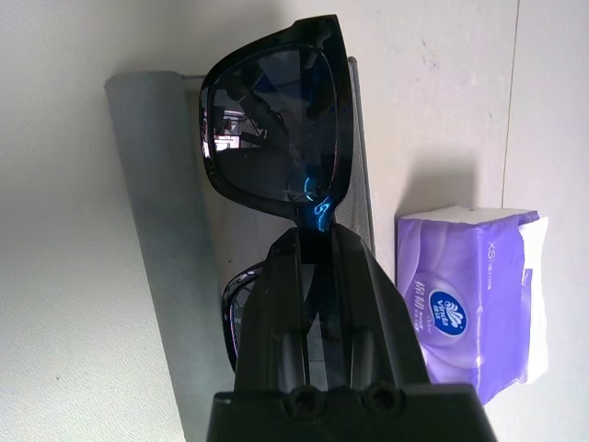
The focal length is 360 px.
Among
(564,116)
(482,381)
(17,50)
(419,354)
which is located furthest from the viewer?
(564,116)

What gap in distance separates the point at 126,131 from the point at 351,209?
0.319 feet

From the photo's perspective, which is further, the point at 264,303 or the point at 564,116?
the point at 564,116

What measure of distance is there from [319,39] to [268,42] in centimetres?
1.8

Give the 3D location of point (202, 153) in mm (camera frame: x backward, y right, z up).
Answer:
(-131, -32, 25)

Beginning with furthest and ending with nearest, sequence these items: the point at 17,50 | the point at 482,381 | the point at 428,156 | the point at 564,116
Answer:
1. the point at 564,116
2. the point at 428,156
3. the point at 482,381
4. the point at 17,50

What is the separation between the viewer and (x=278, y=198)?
127 mm

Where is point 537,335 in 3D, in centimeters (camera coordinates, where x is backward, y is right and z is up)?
(-24.3, 16.8, -7.8)

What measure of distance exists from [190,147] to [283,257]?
5.7 cm

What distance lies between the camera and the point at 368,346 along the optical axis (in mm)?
80

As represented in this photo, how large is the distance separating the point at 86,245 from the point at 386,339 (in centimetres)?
11.9

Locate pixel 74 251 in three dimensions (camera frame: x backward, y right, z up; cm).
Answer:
(-13.8, -8.3, -1.2)

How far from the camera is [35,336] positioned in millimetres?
132

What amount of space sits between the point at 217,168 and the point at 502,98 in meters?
0.330

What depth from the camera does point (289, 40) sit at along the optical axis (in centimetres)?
12.2

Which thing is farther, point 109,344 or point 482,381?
point 482,381

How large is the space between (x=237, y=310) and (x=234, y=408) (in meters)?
0.070

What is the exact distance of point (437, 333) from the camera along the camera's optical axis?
0.750 ft

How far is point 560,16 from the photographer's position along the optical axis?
16.74 inches

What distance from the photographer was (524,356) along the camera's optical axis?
0.759ft

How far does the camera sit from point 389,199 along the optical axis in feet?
0.819

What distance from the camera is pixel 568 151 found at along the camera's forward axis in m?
0.465
